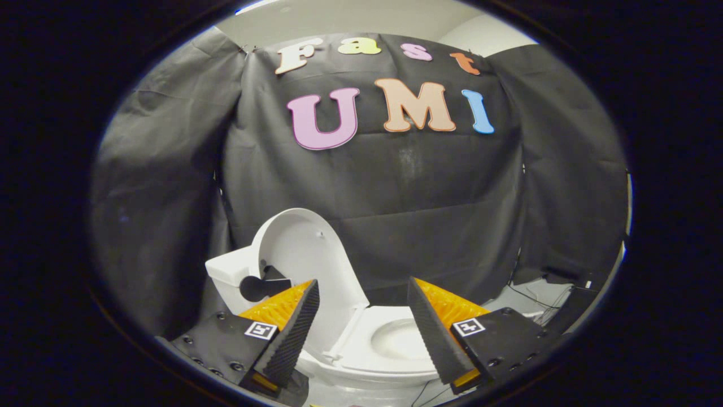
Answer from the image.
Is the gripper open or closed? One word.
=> Open
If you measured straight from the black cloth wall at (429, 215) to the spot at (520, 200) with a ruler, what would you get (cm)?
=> About 63.3 cm.
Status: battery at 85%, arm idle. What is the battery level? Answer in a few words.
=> 85%
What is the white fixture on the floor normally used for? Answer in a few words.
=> Going to the bathroom
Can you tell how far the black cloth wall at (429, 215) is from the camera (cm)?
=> About 74.8 cm.
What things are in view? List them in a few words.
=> Toilet, colorful letters, black cloth, gripper fingers
